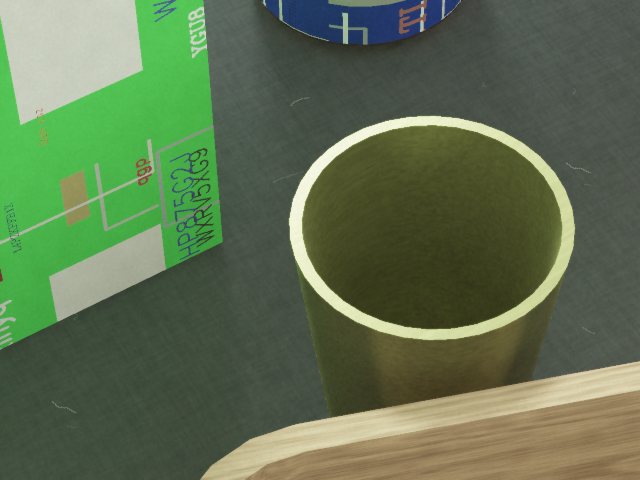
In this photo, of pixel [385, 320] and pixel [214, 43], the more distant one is pixel [214, 43].
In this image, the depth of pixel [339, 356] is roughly 54 centimetres.
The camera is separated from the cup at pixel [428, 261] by 59 centimetres.
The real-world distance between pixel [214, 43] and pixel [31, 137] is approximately 14 centimetres.
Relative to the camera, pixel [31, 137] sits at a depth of 57 centimetres.
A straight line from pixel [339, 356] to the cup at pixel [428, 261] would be 6 centimetres long.
